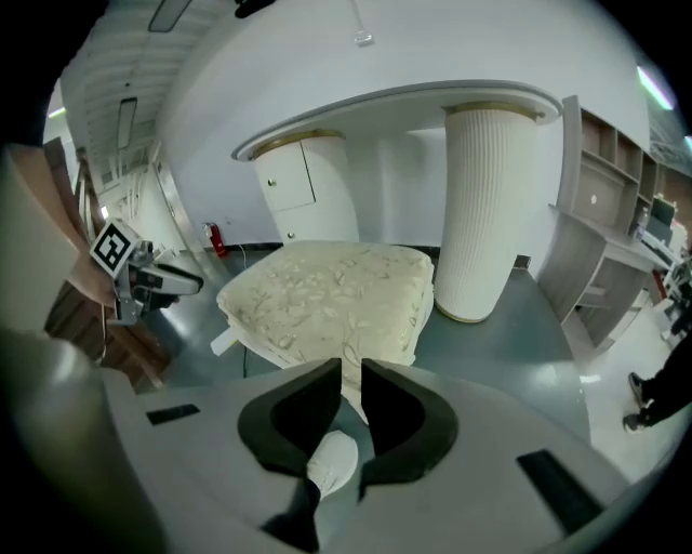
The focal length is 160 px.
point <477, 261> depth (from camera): 0.429 meters.
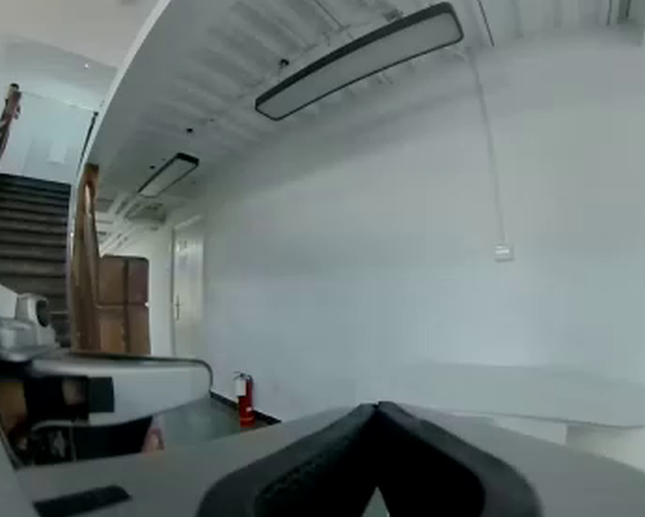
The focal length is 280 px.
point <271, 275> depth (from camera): 2.330 meters.
